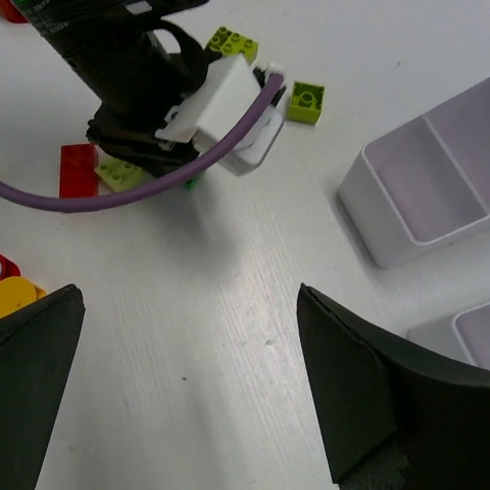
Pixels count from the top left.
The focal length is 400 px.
State whether the green lego located at [304, 106] appears left or right of the gripper.
Answer: From what I can see, right.
State whether the small lime brick located at [120, 176] appears left or right of the gripper.
Answer: From what I can see, left.
Would a 59cm advance of the TCP along its approach vector fall short of the green lego located at [304, 106]?
Answer: no
Would the gripper still be short of the small lime brick located at [120, 176] after advancing 29cm in the direction it points?
Answer: no
